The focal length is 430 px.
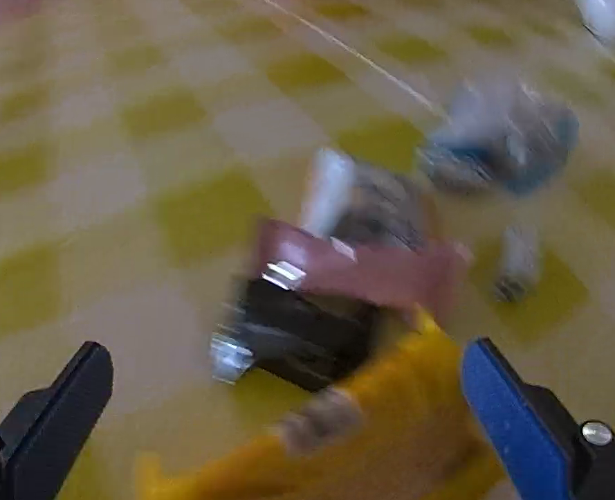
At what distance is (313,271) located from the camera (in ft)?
0.53

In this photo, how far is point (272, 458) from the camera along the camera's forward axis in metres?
0.10

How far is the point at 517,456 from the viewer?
0.08m

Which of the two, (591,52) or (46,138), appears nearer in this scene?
(46,138)

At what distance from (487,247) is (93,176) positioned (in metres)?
0.22

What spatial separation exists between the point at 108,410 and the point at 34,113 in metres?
0.27

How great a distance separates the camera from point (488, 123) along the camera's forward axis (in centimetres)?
21.4

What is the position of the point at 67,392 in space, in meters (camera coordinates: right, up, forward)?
(-0.054, -0.033, 0.083)

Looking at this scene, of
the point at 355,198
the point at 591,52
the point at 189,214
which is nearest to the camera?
the point at 355,198

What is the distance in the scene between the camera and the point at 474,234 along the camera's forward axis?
203mm

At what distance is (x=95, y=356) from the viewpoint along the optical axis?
0.323ft

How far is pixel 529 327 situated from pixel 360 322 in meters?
0.08

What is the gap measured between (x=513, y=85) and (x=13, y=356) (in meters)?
0.30

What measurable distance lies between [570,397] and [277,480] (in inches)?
4.95

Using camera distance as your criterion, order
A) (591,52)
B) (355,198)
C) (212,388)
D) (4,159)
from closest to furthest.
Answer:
(212,388), (355,198), (4,159), (591,52)

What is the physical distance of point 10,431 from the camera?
66 millimetres

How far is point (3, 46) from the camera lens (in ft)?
1.36

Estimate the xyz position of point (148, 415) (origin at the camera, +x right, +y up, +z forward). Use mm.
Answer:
(-58, -63, 143)

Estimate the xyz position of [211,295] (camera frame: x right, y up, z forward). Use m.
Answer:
(-0.041, -0.020, 0.179)

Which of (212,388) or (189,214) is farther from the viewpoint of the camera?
(189,214)

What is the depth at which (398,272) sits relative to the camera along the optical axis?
158 millimetres

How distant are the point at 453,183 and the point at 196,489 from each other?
18.9 cm
